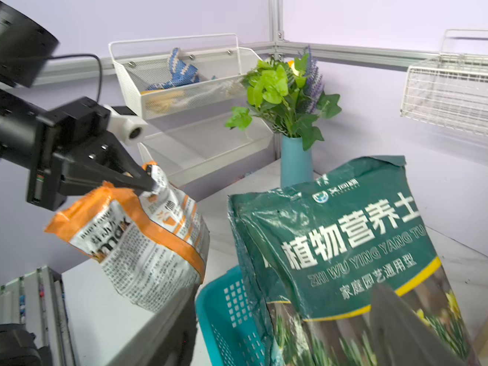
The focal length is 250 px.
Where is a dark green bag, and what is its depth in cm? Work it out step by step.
Location: (348, 239)
Edge pixels: (253, 312), (440, 261)
Apparent size = √((440 - 253)² + (312 - 261)²) = 194 px
True size ≈ 23.2 cm
Distance from the camera = focal length × true size / apparent size = 250 × 23.2 / 194 = 29.9 cm
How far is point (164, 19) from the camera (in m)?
0.583
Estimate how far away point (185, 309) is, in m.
0.084
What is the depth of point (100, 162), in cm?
26.0
